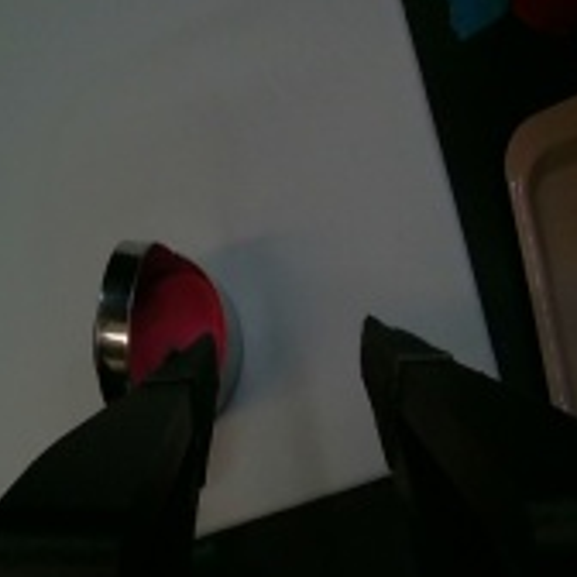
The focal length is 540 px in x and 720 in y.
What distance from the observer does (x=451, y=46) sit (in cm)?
24.3

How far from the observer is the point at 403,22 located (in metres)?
0.244

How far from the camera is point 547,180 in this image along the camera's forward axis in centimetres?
22.8

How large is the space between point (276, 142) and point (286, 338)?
67 mm

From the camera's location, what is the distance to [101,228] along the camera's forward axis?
9.78 inches

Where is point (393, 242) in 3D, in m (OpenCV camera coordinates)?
(0.044, -0.015, 0.230)

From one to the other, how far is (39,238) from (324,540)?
16.8cm

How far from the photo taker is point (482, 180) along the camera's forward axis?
23.3 centimetres

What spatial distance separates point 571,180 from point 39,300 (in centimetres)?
23.9

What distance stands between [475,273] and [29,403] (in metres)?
0.203

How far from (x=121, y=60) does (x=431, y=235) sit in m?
0.159

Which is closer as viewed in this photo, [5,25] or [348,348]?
[348,348]

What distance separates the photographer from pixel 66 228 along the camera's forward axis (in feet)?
0.823

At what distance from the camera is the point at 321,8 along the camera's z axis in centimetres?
24.9

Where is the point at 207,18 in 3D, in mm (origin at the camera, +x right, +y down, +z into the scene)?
(-39, -97, 256)

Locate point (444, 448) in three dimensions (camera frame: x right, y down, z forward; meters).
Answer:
(0.028, 0.021, 0.097)

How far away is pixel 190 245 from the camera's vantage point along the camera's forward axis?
241 mm

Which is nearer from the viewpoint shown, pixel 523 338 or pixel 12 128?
pixel 523 338

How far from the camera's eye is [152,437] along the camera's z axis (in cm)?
9.0

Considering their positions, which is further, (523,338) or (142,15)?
(142,15)

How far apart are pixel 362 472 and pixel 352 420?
0.016 meters
